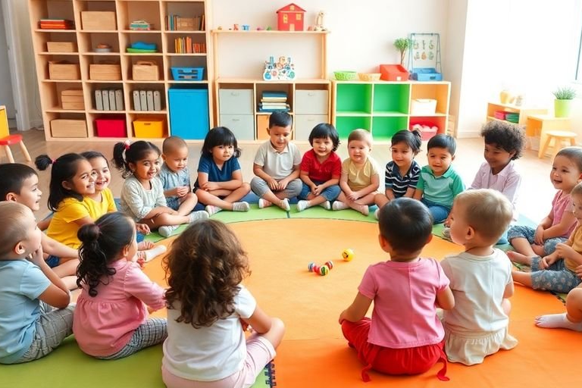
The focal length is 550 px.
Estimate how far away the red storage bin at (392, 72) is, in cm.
725.0
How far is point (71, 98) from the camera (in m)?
7.152
